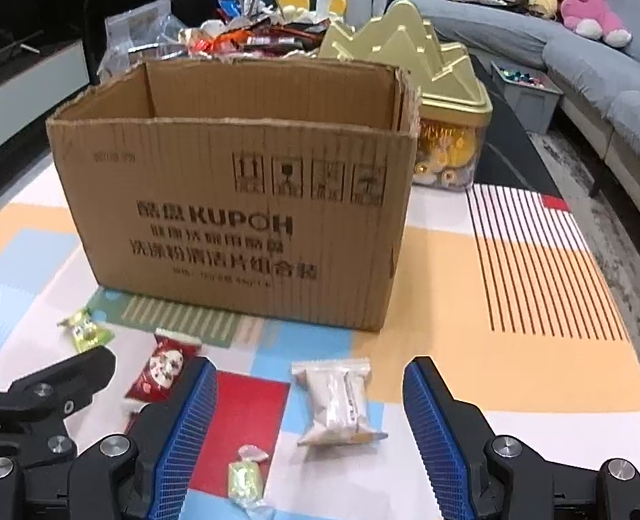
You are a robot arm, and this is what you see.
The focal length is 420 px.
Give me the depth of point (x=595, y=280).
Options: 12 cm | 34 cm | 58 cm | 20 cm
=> 34 cm
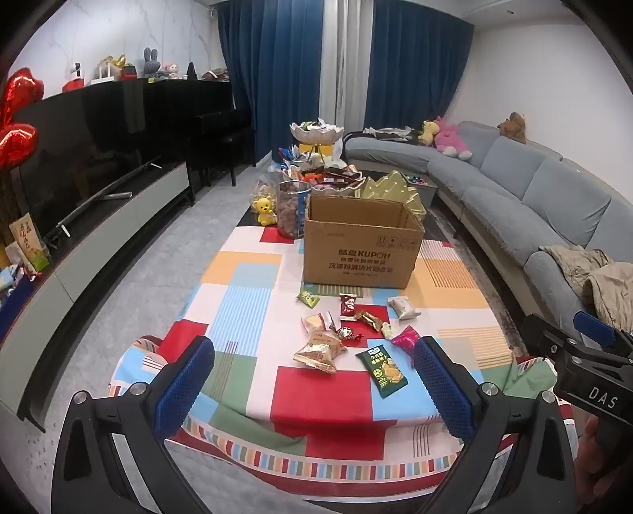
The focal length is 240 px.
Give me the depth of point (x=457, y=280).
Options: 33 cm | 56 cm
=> 56 cm
